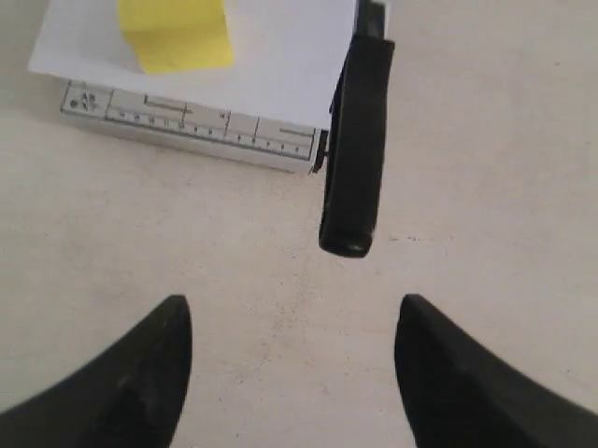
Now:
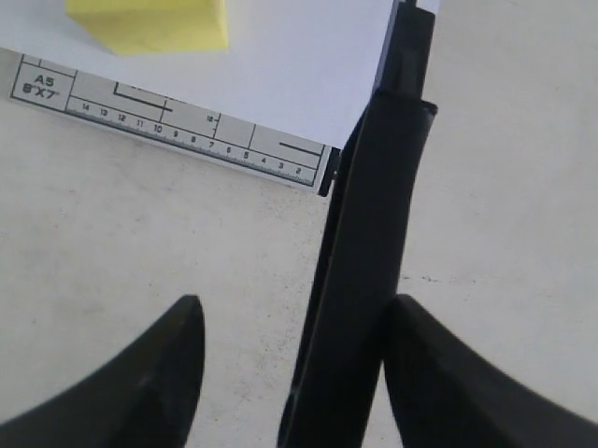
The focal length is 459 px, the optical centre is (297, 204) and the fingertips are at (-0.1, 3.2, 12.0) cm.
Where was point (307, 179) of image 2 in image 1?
[304, 155]
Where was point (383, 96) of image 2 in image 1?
[358, 39]
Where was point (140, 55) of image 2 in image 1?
[164, 73]
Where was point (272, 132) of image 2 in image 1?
[273, 121]
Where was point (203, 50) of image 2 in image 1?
[213, 65]
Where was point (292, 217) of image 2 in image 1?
[294, 199]
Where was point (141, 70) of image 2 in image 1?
[165, 84]
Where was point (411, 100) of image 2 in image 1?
[376, 40]
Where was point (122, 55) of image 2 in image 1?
[151, 74]
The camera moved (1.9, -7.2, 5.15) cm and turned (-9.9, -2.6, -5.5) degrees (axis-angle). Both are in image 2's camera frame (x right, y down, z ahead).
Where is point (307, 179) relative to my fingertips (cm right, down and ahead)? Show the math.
Same point in image 1: (304, 155)
Lens distortion: small
Corrected for the turn = (304, 155) rotated by (9.9, 2.6, 5.5) degrees = (334, 74)
Shift in y = 74 - 179 = -105 px
Pixels from centre = 74 - 204 = -130 px
Depth = (focal length · move down - pixels from centre · move ahead) / shift = (459 · (-7.2) - (-130) · 5.15) / (-105) = (-3304.8 - (-669.5)) / (-105) = -2635.3 / (-105) = 25.1 cm
Right of the camera = (x - centre x) · depth / focal length = (307 - 297) · 25.1 / 459 = 0.5 cm
Down from the camera = (y - centre y) · depth / focal length = (179 - 204) · 25.1 / 459 = -1.4 cm
From the fingertips = (right, down, depth) - fingertips = (0.5, -1.4, 25.1) - (-0.1, 3.2, 12.0) = (0.6, -4.6, 13.1) cm
Between the fingers? no
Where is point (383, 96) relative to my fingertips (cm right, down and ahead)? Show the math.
Same point in image 1: (358, 39)
Lens distortion: small
Corrected for the turn = (358, 39) rotated by (9.9, 2.6, 5.5) degrees = (406, -51)
Shift in y = -51 - 96 = -147 px
Pixels from centre = -51 - 204 = -255 px
Depth = (focal length · move down - pixels from centre · move ahead) / shift = (459 · (-7.2) - (-255) · 5.15) / (-147) = (-3304.8 - (-1313.25)) / (-147) = -1991.55 / (-147) = 13.5 cm
Right of the camera = (x - centre x) · depth / focal length = (383 - 297) · 13.5 / 459 = 2.5 cm
Down from the camera = (y - centre y) · depth / focal length = (96 - 204) · 13.5 / 459 = -3.2 cm
From the fingertips = (right, down, depth) - fingertips = (2.5, -3.2, 13.5) - (-0.1, 3.2, 12.0) = (2.6, -6.4, 1.5) cm
Between the fingers? no
